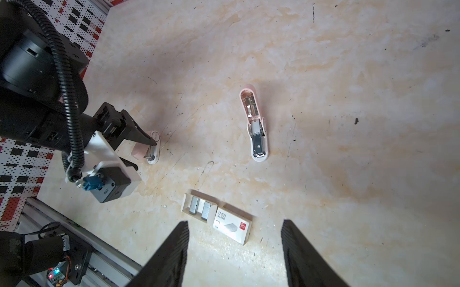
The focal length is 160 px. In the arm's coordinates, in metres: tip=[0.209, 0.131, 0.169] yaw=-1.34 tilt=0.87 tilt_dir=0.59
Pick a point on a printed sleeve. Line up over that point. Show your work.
Printed sleeve: pixel (232, 227)
Going straight down, the gripper lands at: (273, 211)
Offset right in the picture: about -0.059 m
Offset up in the picture: about -0.020 m
Picture right, in the arm's axes = (cos(yaw), sin(yaw)) = (cos(-1.34), sin(-1.34)) = (0.229, -0.973)
Picture up, in the arm's axes = (-sin(yaw), cos(yaw)) = (0.973, 0.229)
Move = offset right * picture right + offset up * picture up = -0.059 * (0.229, -0.973) + (-0.020) * (0.973, 0.229) = (-0.033, 0.053) m
Goal = tip + move = (0.209, 0.131) + (-0.033, 0.053) = (0.176, 0.184) m
Length of the move = sqrt((-0.033)^2 + 0.053^2) = 0.062 m
Lined up already (within 0.02 m)? 0.062 >= 0.02, so no
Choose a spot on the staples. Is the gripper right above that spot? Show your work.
Staples: pixel (206, 212)
Going straight down, the gripper lands at: (273, 211)
Offset right in the picture: about -0.110 m
Offset up in the picture: about -0.002 m
Picture right, in the arm's axes = (cos(yaw), sin(yaw)) = (cos(-1.34), sin(-1.34)) = (0.229, -0.973)
Picture up, in the arm's axes = (-sin(yaw), cos(yaw)) = (0.973, 0.229)
Move = offset right * picture right + offset up * picture up = -0.110 * (0.229, -0.973) + (-0.002) * (0.973, 0.229) = (-0.027, 0.107) m
Goal = tip + move = (0.209, 0.131) + (-0.027, 0.107) = (0.182, 0.238) m
Length of the move = sqrt((-0.027)^2 + 0.107^2) = 0.110 m
Lined up (within 0.02 m)? 0.110 >= 0.02, so no
